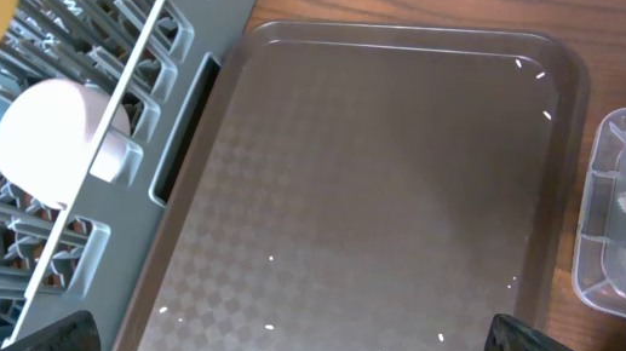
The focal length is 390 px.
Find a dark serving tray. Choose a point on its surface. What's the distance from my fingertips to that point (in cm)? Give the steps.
Where the fingertips would meet: pixel (286, 348), depth ≈ 9.5 cm
Dark serving tray: pixel (359, 230), depth ≈ 30.7 cm
Forward = object depth - fingertip depth = 30.7 - 9.5 = 21.2 cm
Right of the fingertips ≈ 5.6 cm
Down from the fingertips ≈ -1.4 cm
Distance = √(forward² + right² + down²) = √(21.2² + 5.6² + (-1.4)²) = 22.0 cm
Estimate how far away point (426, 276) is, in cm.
28.1
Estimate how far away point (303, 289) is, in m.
0.31
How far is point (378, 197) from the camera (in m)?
0.31
